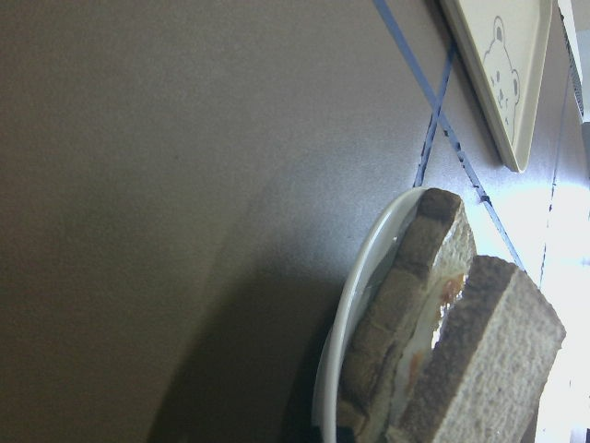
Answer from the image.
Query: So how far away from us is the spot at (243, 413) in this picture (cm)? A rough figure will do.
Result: 16 centimetres
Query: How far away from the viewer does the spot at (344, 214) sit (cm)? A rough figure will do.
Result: 20 centimetres
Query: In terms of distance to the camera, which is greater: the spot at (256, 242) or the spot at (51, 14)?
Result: the spot at (256, 242)
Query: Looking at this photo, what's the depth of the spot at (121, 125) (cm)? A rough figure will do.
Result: 12 centimetres
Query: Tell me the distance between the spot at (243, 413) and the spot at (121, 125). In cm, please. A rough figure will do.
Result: 11 centimetres
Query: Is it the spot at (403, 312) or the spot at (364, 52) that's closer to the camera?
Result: the spot at (403, 312)
